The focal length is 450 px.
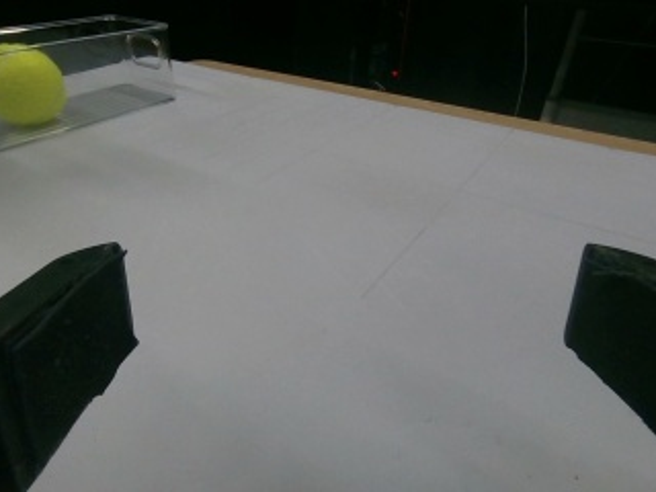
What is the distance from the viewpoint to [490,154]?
36.3 cm

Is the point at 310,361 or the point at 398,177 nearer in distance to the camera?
the point at 310,361

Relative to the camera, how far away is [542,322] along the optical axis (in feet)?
0.67

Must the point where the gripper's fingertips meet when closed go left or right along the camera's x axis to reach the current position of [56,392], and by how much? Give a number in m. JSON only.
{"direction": "left", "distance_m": 0.044}

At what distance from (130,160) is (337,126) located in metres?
0.18

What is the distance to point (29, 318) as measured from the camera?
0.196 feet

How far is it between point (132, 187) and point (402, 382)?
226mm

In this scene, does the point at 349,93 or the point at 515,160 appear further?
the point at 349,93

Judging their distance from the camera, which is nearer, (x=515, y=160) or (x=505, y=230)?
(x=505, y=230)

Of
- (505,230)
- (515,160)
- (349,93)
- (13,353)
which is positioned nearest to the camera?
(13,353)

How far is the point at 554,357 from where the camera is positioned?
0.19 m

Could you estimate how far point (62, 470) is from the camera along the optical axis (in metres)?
0.14

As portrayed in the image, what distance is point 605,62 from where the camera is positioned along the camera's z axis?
1.40 metres

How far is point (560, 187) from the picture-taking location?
318mm

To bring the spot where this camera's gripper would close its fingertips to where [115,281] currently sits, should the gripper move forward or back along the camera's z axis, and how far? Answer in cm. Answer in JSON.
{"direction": "back", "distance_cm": 3.5}

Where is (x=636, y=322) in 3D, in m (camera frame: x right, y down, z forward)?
(0.053, 0.013, 0.078)

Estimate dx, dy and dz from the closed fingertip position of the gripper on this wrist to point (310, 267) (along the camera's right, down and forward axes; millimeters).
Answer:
(-14, 5, 118)

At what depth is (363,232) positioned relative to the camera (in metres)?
0.26

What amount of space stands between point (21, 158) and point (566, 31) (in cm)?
151.3

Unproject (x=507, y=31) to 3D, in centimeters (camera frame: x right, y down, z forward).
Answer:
(59.7, -71.5, 150.1)

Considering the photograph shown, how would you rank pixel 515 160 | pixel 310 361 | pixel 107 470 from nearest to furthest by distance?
1. pixel 107 470
2. pixel 310 361
3. pixel 515 160

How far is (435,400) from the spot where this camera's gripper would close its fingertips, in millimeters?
83

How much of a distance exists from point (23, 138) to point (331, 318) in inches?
12.37

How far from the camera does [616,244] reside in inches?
10.27

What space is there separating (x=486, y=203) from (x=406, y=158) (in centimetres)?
8.1

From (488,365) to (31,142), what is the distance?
38.2 cm

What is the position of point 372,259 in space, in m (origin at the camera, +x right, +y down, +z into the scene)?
(0.023, 0.007, 0.240)
